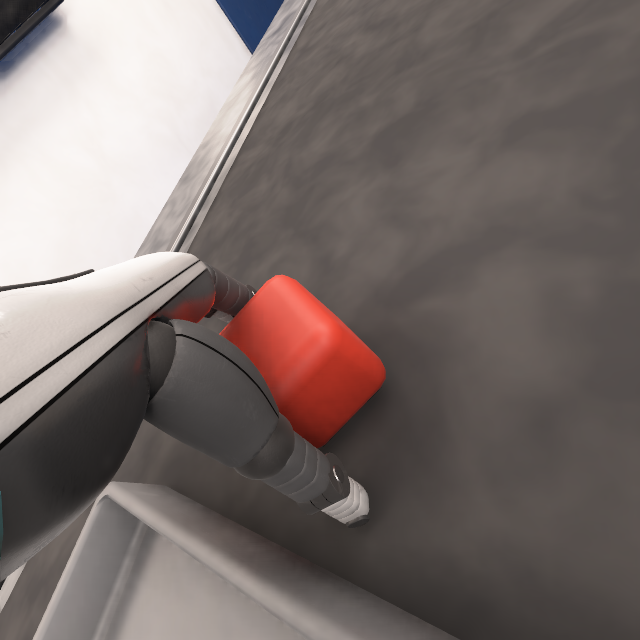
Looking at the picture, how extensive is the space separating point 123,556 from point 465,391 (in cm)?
21.8

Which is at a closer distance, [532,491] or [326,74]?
[532,491]

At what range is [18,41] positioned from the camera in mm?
1526

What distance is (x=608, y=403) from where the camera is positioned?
10.7 cm

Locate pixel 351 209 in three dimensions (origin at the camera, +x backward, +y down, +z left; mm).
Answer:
(-236, -84, -24)

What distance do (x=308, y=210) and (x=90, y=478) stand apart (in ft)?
0.815

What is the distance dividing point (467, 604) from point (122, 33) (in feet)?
9.820

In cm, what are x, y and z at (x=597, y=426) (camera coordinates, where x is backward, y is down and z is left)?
(-10.6, 3.6, -9.5)

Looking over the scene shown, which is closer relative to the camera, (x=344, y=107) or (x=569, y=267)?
(x=569, y=267)

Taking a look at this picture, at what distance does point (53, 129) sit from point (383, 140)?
90.24 inches

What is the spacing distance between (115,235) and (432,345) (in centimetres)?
230.6

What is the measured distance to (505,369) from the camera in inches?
5.08

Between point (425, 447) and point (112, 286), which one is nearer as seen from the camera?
point (112, 286)

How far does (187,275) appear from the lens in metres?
0.107

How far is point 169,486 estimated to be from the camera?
210mm

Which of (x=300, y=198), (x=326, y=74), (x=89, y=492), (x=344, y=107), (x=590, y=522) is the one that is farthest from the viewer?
(x=326, y=74)

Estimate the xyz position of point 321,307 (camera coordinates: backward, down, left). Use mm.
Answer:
(-131, -5, -1)

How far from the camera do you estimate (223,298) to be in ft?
0.478

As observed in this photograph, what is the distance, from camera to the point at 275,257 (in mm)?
265

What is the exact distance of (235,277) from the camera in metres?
0.287

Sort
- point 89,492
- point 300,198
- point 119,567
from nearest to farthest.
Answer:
point 89,492
point 119,567
point 300,198

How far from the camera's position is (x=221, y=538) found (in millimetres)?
133

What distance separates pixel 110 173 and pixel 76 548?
2351 mm
